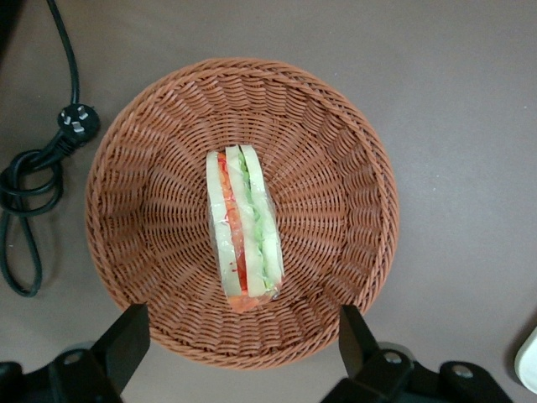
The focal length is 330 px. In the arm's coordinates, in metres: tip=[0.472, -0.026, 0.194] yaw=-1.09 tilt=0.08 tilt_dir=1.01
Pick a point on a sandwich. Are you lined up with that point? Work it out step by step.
Sandwich: at (244, 232)
Where the gripper would land: (257, 269)
Offset right in the picture ≈ -0.010 m
Offset up in the picture ≈ 0.023 m
Picture right, in the arm's axes = (cos(yaw), sin(yaw)) = (cos(-1.09), sin(-1.09)) = (0.462, -0.887)
Picture up, in the arm's axes = (-sin(yaw), cos(yaw)) = (0.887, 0.462)
Move = offset right · picture right + offset up · picture up = -0.010 · (0.462, -0.887) + 0.023 · (0.887, 0.462) = (0.016, 0.019) m
Goal = tip + move = (0.472, -0.026) + (0.016, 0.019) = (0.488, -0.007) m
Distance to move = √(0.016² + 0.019²) = 0.025 m
Lined up (within 0.02 m)? 0.025 ≥ 0.02, so no
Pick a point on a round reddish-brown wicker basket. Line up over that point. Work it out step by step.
Round reddish-brown wicker basket: at (336, 151)
Where the gripper would land: (257, 269)
Offset right in the picture ≈ 0.072 m
Offset up in the picture ≈ 0.089 m
Picture right, in the arm's axes = (cos(yaw), sin(yaw)) = (cos(-1.09), sin(-1.09)) = (0.462, -0.887)
Picture up, in the arm's axes = (-sin(yaw), cos(yaw)) = (0.887, 0.462)
Move = offset right · picture right + offset up · picture up = 0.072 · (0.462, -0.887) + 0.089 · (0.887, 0.462) = (0.112, -0.023) m
Goal = tip + move = (0.472, -0.026) + (0.112, -0.023) = (0.584, -0.049) m
Distance to move = √(0.112² + (-0.023)²) = 0.114 m
Lined up already (within 0.02 m)? 0.114 ≥ 0.02, so no
